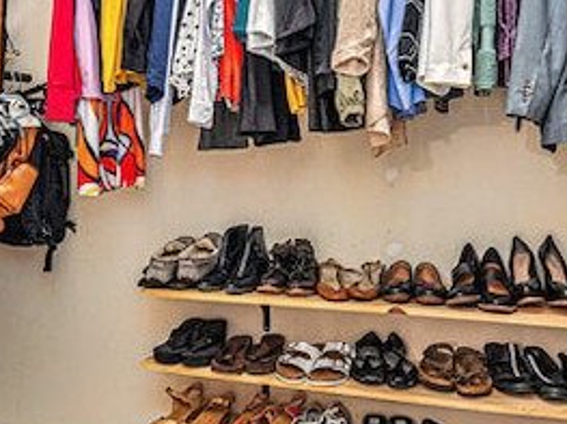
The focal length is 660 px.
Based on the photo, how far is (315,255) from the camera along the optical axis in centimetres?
232

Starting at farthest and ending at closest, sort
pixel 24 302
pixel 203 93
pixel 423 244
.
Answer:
pixel 24 302 > pixel 423 244 > pixel 203 93

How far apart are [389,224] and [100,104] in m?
1.04

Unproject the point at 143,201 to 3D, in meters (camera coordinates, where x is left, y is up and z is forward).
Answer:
(0.53, 0.05, 2.54)

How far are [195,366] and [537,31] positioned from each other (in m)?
1.42

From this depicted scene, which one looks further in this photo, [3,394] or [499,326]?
[3,394]

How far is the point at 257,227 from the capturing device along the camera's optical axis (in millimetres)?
2338

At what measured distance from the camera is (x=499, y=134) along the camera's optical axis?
207cm

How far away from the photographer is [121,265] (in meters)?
2.61

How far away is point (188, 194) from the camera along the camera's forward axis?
2.47 metres

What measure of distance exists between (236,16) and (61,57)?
636 mm

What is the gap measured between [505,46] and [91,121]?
4.28 feet

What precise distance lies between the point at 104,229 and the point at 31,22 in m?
0.89

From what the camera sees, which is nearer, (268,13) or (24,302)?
(268,13)

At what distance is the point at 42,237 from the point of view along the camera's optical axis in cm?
241

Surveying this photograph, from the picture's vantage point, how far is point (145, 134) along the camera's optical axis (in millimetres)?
2321

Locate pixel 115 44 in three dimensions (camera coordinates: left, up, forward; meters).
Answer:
(0.50, 0.51, 1.96)

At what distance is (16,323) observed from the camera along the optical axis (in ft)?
9.20

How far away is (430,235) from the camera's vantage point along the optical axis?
2185 mm

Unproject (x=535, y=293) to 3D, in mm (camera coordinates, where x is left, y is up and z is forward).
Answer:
(-722, -228, 1885)

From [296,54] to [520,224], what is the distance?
923mm

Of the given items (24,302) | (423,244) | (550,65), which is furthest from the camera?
(24,302)
